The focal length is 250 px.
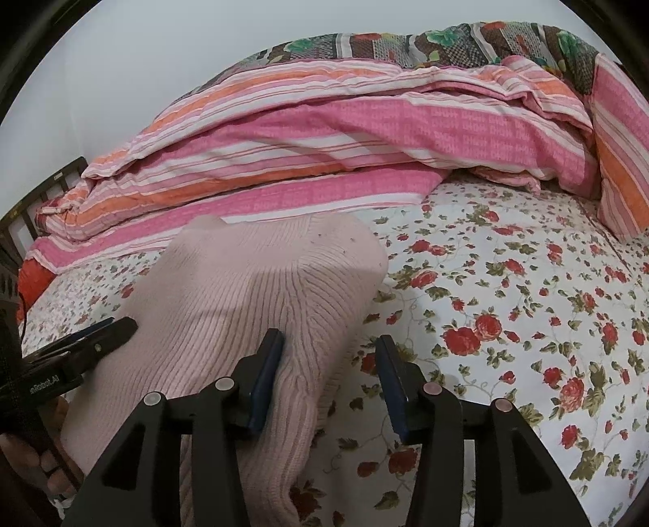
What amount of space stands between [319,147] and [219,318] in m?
0.252

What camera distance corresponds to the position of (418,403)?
71mm

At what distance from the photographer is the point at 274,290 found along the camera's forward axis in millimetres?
142

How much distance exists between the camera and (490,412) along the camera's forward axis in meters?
0.062

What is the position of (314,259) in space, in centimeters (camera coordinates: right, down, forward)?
(-0.9, -1.0, 15.4)

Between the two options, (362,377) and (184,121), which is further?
(184,121)

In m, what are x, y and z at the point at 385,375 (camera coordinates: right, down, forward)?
(0.022, 0.039, 0.092)

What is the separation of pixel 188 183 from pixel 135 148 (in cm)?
15.7

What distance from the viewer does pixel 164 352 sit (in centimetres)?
12.0

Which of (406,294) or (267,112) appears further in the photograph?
(267,112)

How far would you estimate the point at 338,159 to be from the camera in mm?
304

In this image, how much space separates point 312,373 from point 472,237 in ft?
0.641

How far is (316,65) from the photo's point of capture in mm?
286

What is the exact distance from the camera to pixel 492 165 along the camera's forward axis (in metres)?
0.256

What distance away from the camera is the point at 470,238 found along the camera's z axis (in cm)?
20.7

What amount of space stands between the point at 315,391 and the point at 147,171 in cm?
47.3

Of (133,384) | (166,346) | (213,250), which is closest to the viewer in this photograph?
(133,384)

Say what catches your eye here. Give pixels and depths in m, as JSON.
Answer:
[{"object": "sheet", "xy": [507, 304], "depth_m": 0.140}, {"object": "bed", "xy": [345, 134], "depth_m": 0.277}]
